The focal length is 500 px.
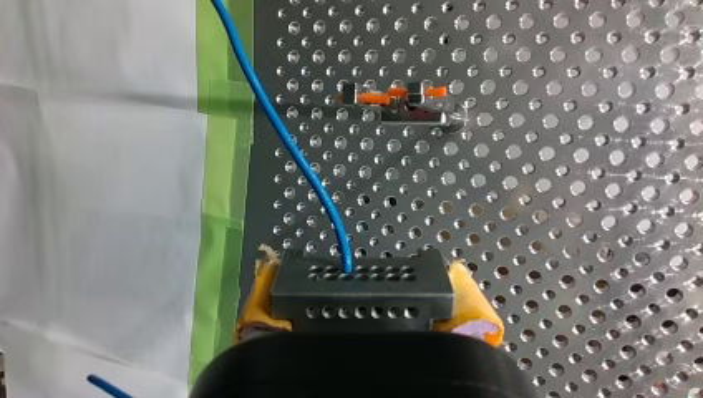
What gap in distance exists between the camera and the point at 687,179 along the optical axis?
0.293m

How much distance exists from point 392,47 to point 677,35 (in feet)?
0.554

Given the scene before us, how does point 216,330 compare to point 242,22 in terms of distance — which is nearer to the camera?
point 242,22

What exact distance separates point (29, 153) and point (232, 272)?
0.252 m

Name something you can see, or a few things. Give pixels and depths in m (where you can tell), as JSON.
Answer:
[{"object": "clip post", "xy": [398, 105]}, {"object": "dark multi-pin connector", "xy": [365, 291], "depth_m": 0.112}, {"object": "blue cable", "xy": [290, 141]}]

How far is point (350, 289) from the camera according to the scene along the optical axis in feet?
0.371

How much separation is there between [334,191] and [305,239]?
4.5cm

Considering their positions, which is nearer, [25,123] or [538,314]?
[538,314]

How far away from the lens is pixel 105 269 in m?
0.474

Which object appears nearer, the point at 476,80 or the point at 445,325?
the point at 445,325

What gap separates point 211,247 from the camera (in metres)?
0.414

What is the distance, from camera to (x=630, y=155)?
0.302 m

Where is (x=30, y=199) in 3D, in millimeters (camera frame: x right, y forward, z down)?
(-322, 500, -13)

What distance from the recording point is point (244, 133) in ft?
1.277

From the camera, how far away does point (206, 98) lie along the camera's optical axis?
1.303 ft

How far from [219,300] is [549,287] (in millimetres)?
258

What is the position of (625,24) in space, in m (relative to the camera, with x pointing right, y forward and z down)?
(0.160, 0.294, -0.111)

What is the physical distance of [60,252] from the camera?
49.9cm
